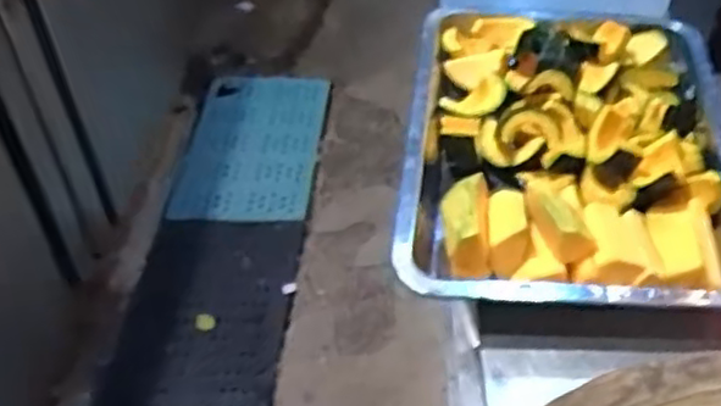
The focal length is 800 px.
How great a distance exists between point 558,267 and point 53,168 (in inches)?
38.07

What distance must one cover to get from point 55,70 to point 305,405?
0.68 metres

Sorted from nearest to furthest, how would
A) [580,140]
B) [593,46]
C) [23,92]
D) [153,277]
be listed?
[580,140] → [593,46] → [23,92] → [153,277]

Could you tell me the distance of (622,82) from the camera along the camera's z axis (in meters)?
0.75

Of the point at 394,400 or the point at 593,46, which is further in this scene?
the point at 394,400

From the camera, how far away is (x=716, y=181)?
627 millimetres

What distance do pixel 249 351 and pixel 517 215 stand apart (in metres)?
0.95

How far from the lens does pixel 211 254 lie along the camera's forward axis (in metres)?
1.69

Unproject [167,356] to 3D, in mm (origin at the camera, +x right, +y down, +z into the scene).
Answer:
(-323, 266, 1506)

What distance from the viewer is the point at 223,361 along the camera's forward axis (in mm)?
1495

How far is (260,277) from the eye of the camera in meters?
1.64

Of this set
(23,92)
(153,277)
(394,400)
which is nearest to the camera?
(23,92)

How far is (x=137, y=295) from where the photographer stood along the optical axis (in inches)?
62.33

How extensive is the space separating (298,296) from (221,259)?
18.7 cm

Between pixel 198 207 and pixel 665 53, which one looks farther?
pixel 198 207

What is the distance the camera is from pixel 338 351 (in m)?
1.52

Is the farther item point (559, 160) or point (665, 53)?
point (665, 53)

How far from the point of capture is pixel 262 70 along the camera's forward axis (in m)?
2.06

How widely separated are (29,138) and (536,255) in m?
0.90

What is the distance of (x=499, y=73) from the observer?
75.7cm

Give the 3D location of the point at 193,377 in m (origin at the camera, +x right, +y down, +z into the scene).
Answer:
(-0.276, 0.299, 1.480)

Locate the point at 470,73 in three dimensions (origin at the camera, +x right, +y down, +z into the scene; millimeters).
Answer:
(110, -128, 779)

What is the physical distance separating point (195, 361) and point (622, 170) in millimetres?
1009
